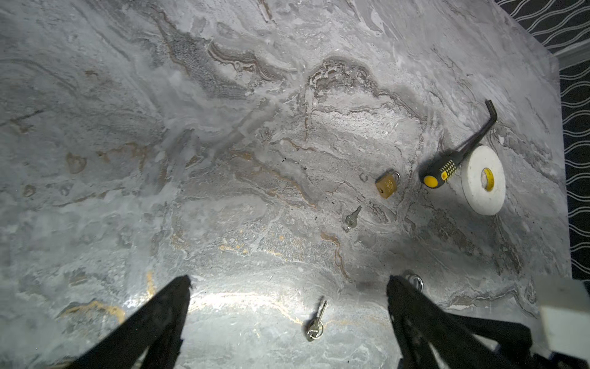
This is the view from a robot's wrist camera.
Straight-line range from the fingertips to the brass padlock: 9.2 inches.
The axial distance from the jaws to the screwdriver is 8.2 inches.
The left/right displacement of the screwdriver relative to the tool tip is 8.8 inches to the right.
